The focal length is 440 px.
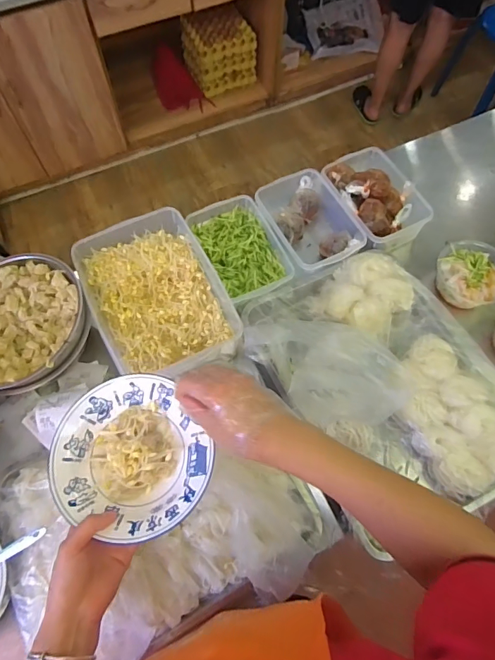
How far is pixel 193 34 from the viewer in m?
1.944

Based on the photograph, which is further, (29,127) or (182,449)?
(29,127)

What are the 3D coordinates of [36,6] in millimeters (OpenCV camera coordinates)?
(-694, -1063, 1437)

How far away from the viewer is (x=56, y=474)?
0.536m

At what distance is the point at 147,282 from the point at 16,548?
0.471 m

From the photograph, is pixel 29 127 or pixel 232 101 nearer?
pixel 29 127

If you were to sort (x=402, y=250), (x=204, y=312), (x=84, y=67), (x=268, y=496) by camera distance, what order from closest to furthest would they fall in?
1. (x=268, y=496)
2. (x=204, y=312)
3. (x=402, y=250)
4. (x=84, y=67)

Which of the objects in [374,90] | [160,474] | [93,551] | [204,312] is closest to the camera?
[93,551]

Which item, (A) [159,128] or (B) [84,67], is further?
(A) [159,128]

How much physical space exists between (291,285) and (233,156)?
1512 mm

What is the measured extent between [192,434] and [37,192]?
73.42 inches

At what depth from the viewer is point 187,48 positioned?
2036mm

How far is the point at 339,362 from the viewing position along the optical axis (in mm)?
758

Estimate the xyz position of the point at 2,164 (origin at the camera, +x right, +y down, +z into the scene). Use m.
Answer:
(-1.013, -0.684, 1.806)

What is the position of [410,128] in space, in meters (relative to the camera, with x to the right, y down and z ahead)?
(0.779, -0.965, 2.095)

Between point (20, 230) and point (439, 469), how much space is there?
6.282 ft

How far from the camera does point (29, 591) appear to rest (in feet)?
2.024

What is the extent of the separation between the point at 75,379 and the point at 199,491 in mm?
402

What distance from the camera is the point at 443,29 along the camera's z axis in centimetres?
181.5

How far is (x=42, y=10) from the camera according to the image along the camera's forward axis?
1.452 metres

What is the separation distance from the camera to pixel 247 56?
80.87 inches

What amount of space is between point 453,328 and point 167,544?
0.613m

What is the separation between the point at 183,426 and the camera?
57.3cm
